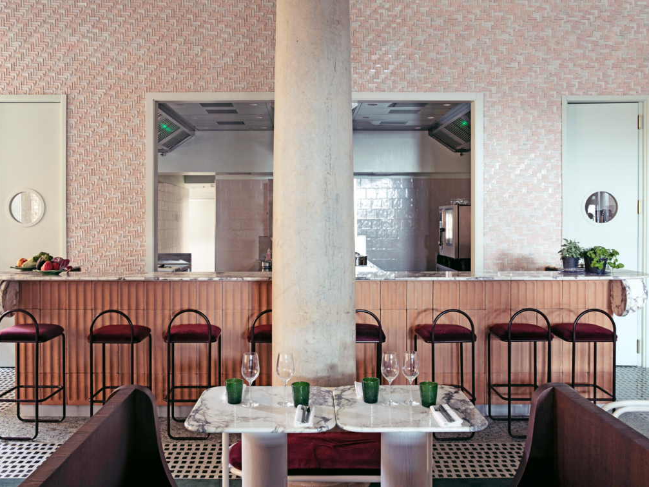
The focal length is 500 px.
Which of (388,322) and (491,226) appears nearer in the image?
(388,322)

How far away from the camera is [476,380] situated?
401 cm

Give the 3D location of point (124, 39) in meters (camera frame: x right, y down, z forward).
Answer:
(-1.97, -2.01, 4.90)

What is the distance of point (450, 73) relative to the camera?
5.00 metres

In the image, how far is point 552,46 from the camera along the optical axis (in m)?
5.02

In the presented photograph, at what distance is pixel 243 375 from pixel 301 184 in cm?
116

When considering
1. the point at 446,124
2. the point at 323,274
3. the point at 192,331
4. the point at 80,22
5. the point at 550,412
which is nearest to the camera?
the point at 550,412

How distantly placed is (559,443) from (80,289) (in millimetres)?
3478

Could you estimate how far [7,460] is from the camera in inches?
122

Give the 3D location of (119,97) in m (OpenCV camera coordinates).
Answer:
(-2.03, -1.45, 4.91)

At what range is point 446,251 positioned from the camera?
7696mm

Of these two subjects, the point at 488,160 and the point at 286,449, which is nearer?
the point at 286,449

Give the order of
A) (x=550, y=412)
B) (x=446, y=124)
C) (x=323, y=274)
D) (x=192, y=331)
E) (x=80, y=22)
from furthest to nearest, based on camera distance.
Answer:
(x=446, y=124) → (x=80, y=22) → (x=192, y=331) → (x=323, y=274) → (x=550, y=412)

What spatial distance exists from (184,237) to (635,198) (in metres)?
7.12

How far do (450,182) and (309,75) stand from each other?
5823mm

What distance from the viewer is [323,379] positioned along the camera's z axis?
2974mm

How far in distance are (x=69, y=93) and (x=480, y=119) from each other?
4.08 meters

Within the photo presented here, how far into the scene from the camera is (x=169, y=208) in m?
8.45

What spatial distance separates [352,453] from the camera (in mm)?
2523

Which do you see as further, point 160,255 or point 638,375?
point 160,255

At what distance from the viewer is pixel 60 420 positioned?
373 cm

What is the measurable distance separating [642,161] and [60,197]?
6.00 m

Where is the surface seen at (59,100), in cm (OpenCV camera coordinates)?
(-262, -141, 490)
